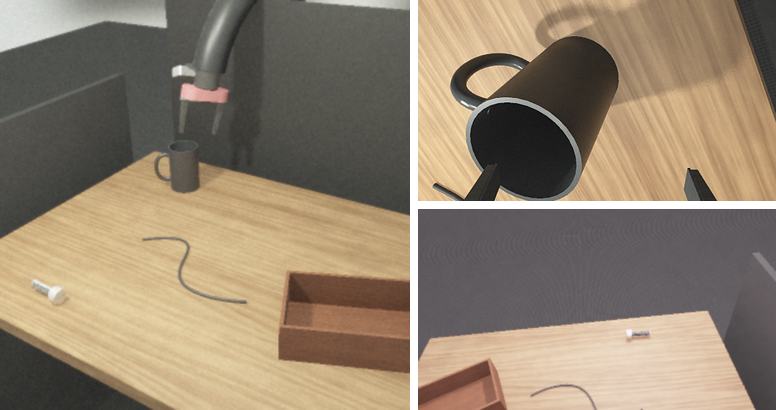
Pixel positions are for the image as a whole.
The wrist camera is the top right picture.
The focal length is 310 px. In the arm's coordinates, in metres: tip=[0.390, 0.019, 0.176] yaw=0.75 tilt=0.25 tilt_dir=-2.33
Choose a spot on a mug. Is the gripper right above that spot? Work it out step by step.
Mug: pixel (528, 135)
Where the gripper would land: (631, 69)
Error right in the image ~ -0.066 m
Error up in the image ~ -0.037 m
Image right, in the arm's axes = (cos(yaw), sin(yaw)) = (cos(0.75), sin(0.75)) = (0.732, 0.682)
Image up, in the arm's axes = (-sin(yaw), cos(yaw)) = (-0.682, 0.732)
Move = error right * image right + error up * image up = -0.066 * (0.732, 0.682) + (-0.037) * (-0.682, 0.732) = (-0.023, -0.072) m
Goal = tip + move = (0.390, 0.019) + (-0.023, -0.072) = (0.367, -0.053) m
Length of the move = sqrt((-0.023)**2 + (-0.072)**2) = 0.076 m
Lined up (within 0.02 m)? 0.076 >= 0.02, so no
